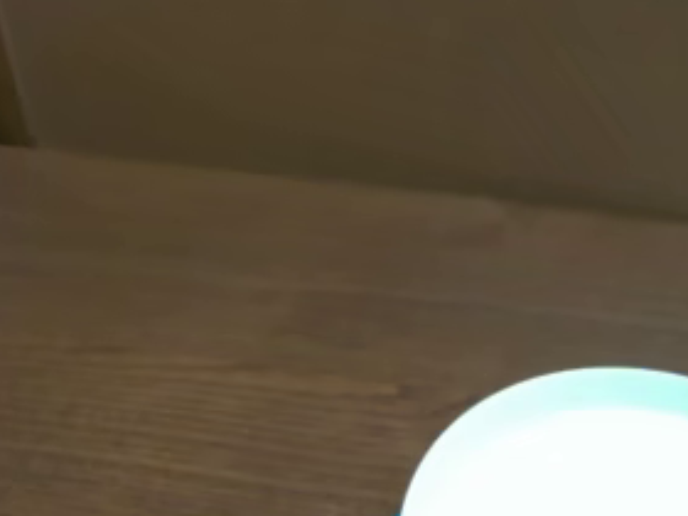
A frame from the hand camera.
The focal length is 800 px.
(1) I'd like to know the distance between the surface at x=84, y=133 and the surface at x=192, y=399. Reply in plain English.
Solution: Roughly 15.6 in in a straight line.
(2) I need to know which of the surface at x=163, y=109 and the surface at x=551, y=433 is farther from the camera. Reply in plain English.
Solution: The surface at x=163, y=109.
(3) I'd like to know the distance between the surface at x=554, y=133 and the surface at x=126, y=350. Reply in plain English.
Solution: It comes to 12.9 in.
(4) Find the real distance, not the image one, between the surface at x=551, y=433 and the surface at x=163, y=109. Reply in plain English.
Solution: ~18.5 in
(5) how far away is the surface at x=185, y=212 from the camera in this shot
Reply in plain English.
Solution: 23.1 in, roughly.
